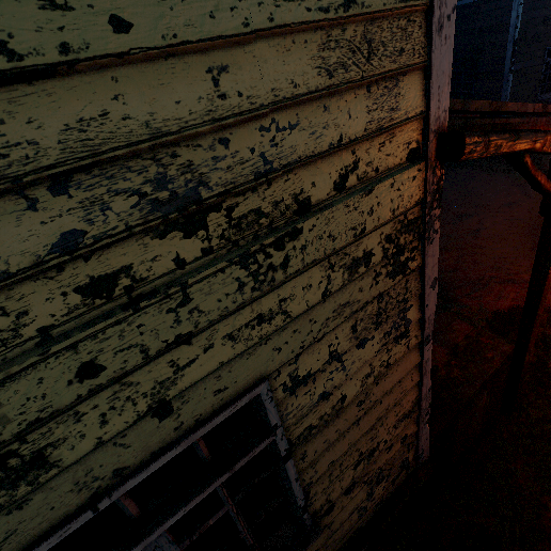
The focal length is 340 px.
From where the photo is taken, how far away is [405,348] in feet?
7.57

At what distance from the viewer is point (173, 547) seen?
1.71 meters

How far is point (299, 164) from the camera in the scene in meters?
1.27

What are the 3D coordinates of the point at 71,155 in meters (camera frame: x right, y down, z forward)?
(-0.51, -0.30, 0.86)

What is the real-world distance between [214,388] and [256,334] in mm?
274

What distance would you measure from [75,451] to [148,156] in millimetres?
975

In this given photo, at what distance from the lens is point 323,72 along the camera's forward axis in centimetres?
118

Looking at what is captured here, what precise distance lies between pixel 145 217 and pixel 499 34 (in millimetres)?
13656

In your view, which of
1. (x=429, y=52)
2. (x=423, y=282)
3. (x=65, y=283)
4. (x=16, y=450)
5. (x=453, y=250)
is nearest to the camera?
(x=65, y=283)

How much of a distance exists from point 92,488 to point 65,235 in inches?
36.3

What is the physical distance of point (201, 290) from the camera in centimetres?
122

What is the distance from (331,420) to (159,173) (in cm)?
174

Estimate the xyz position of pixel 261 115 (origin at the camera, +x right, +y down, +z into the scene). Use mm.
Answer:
(-46, -533, 1115)

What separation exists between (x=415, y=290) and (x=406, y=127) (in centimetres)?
101

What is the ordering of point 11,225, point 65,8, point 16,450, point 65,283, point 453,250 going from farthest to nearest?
point 453,250 > point 16,450 > point 65,283 > point 11,225 > point 65,8

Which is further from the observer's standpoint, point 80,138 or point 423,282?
point 423,282

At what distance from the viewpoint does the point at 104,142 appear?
893mm

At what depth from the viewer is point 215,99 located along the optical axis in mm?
1011

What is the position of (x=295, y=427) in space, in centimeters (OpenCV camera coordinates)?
(11, 82, 189)

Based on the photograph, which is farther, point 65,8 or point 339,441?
point 339,441

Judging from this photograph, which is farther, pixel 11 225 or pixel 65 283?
pixel 65 283

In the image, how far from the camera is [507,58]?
9902 mm

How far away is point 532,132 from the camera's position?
1.97m
